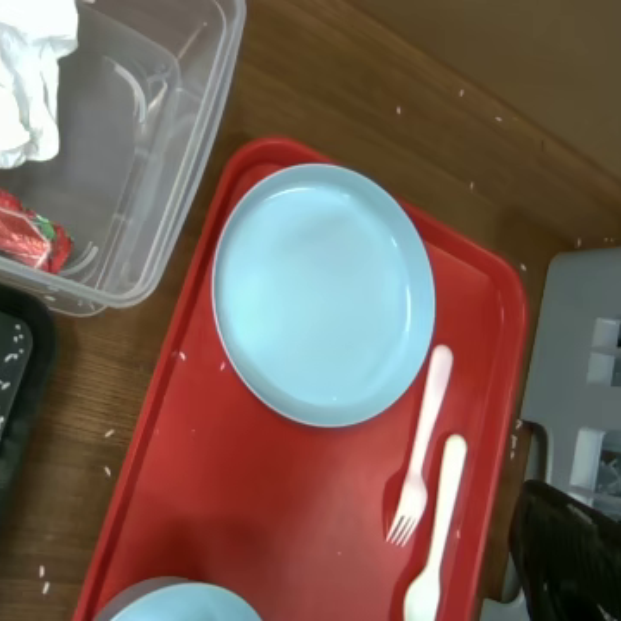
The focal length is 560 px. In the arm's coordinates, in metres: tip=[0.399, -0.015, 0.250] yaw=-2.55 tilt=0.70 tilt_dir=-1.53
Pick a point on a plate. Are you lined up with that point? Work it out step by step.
Plate: pixel (321, 266)
Going straight down, the gripper lands at: (63, 416)
Error right in the picture ≈ 0.175 m
Error up in the picture ≈ 0.106 m
Picture right, in the arm's axes = (cos(yaw), sin(yaw)) = (cos(-2.55), sin(-2.55)) = (-0.830, -0.558)
Picture up, in the arm's axes = (-sin(yaw), cos(yaw)) = (0.558, -0.830)
Move = error right · picture right + error up · picture up = 0.175 · (-0.830, -0.558) + 0.106 · (0.558, -0.830) = (-0.086, -0.186) m
New position = tip + move = (0.399, -0.015) + (-0.086, -0.186) = (0.313, -0.201) m
Length of the move = √((-0.086)² + (-0.186)²) = 0.205 m
Lined up (within 0.02 m)? 0.205 ≥ 0.02, so no
